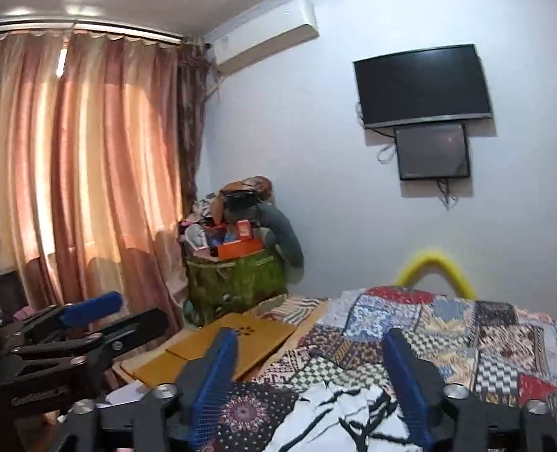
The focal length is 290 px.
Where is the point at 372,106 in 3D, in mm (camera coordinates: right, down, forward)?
(502, -683, 1482)

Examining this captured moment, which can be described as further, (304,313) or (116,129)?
(116,129)

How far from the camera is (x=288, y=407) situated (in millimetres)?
485

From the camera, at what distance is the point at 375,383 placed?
493 mm

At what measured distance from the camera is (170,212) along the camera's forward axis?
1998 millimetres

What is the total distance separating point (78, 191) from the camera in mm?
1418

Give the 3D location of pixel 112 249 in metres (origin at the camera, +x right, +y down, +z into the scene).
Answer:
(-1.005, 0.113, 1.562)

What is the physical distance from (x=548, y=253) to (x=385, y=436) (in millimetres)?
1507

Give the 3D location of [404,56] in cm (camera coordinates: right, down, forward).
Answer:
(65.7, -97.0, 131.7)

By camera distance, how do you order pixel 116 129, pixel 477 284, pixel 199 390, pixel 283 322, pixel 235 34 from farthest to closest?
pixel 235 34, pixel 116 129, pixel 477 284, pixel 283 322, pixel 199 390

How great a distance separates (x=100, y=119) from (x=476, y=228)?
234.0cm

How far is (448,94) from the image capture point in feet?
4.012

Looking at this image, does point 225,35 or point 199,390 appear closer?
point 199,390

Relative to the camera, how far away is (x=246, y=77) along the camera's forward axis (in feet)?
6.749

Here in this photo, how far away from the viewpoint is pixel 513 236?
1.179 m

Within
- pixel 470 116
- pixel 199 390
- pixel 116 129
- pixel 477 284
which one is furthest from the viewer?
pixel 116 129

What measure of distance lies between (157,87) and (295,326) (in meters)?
2.019

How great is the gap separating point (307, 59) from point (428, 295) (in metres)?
1.649

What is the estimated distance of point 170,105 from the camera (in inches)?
80.44

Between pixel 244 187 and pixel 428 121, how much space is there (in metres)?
1.180

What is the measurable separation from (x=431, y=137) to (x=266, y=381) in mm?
1362

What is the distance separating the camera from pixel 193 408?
7.2cm

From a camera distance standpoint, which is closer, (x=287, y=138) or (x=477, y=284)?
(x=477, y=284)
